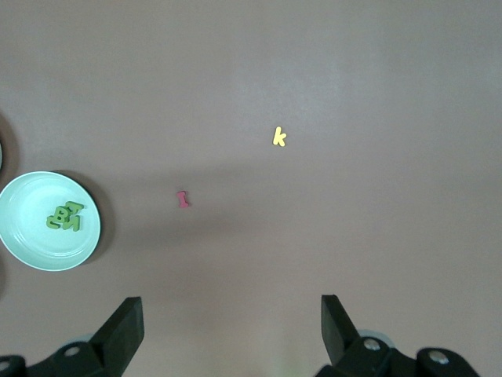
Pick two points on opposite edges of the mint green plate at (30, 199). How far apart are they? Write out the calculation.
True span ≈ 19.6 cm
Edge pixels: (50, 172), (50, 270)
Span in pixels = 270 − 172 = 98 px
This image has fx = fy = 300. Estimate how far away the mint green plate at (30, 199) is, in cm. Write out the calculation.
Depth = focal length × true span / span in pixels = 300 × 19.6 / 98 = 60.0 cm
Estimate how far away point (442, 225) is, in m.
0.610
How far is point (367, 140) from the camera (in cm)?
57.7
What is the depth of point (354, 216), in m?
0.605
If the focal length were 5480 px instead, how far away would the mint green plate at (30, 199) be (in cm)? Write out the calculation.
Depth = focal length × true span / span in pixels = 5480 × 19.6 / 98 = 1096.0 cm
